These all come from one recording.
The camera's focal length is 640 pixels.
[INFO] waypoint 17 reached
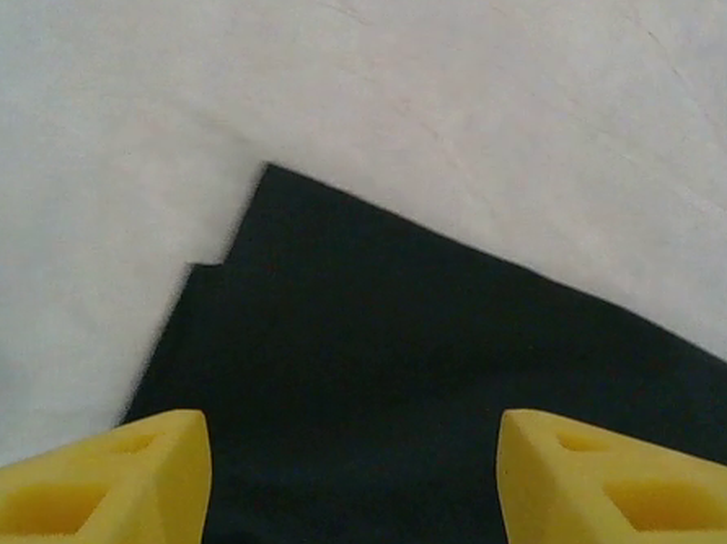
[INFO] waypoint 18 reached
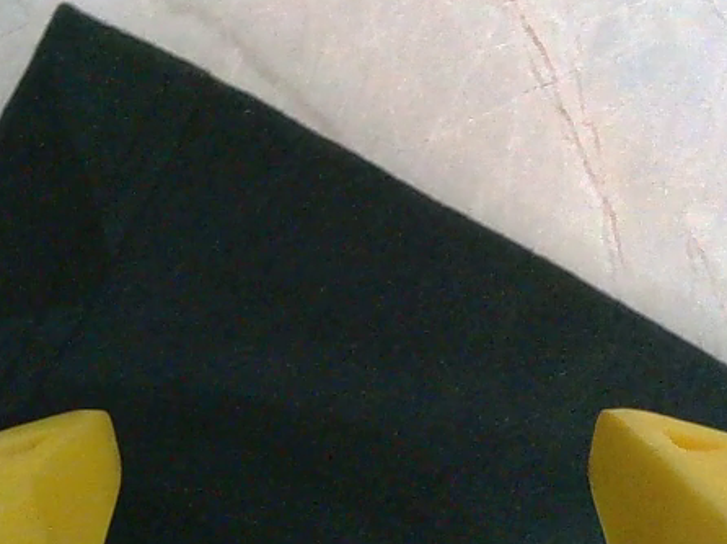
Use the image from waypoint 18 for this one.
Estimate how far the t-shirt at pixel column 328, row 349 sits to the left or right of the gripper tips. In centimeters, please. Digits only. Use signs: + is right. -0.5
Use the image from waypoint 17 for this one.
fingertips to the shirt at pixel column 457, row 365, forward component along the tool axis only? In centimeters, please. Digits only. 11.6
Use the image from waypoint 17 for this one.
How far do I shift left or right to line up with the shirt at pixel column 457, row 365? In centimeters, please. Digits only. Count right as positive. 3.9
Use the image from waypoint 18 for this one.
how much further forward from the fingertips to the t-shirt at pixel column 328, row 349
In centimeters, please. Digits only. 3.0
